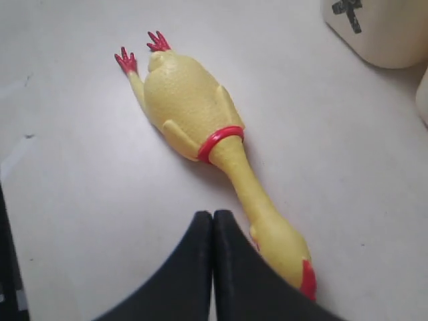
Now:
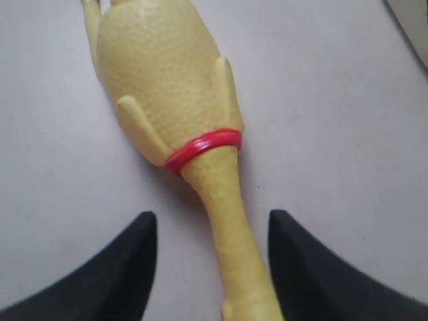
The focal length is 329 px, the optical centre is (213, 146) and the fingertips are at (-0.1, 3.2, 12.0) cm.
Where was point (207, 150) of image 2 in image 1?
[220, 139]
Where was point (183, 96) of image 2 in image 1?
[200, 112]
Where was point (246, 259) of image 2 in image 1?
[257, 197]
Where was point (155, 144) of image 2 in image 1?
[189, 144]
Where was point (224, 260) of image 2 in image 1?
[244, 200]
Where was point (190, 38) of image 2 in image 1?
[198, 79]
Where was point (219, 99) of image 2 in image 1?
[222, 110]
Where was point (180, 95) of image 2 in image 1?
[198, 112]
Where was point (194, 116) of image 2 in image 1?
[209, 122]
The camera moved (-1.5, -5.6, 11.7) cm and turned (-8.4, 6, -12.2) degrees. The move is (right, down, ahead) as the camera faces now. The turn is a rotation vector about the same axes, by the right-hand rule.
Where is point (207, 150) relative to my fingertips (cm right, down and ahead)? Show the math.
Same point in image 1: (220, 139)
Lens distortion: small
Without the rotation = (220, 139) rotated by (8.4, -6, 12.2) degrees = (192, 88)
Shift in y = 88 − 150 = -62 px
Pixels from centre = 88 − 146 = -58 px
Depth = (focal length × move down − pixels from centre × move ahead) / shift = (329 × (-5.6) − (-58) × 11.7) / (-62) = (-1842.4 − (-678.6)) / (-62) = -1163.8 / (-62) = 18.8 cm
Right of the camera = (x − centre x) × depth / focal length = (207 − 213) × 18.8 / 329 = -0.3 cm
Down from the camera = (y − centre y) × depth / focal length = (150 − 146) × 18.8 / 329 = 0.2 cm
From the fingertips = (right, down, depth) − fingertips = (-0.3, 0.2, 18.8) − (-0.1, 3.2, 12.0) = (-0.2, -3.0, 6.8) cm
Between the fingers? no
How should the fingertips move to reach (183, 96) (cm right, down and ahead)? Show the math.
Same point in image 1: (200, 112)
Lens distortion: small
Without the rotation = (200, 112) rotated by (8.4, -6, 12.2) degrees = (178, 56)
Shift in y = 56 − 96 = -40 px
Pixels from centre = 56 − 146 = -90 px
Depth = (focal length × move down − pixels from centre × move ahead) / shift = (329 × (-5.6) − (-90) × 11.7) / (-40) = (-1842.4 − (-1053)) / (-40) = -789.4 / (-40) = 19.7 cm
Right of the camera = (x − centre x) × depth / focal length = (183 − 213) × 19.7 / 329 = -1.8 cm
Down from the camera = (y − centre y) × depth / focal length = (96 − 146) × 19.7 / 329 = -3.0 cm
From the fingertips = (right, down, depth) − fingertips = (-1.8, -3.0, 19.7) − (-0.1, 3.2, 12.0) = (-1.7, -6.2, 7.7) cm
Between the fingers? no
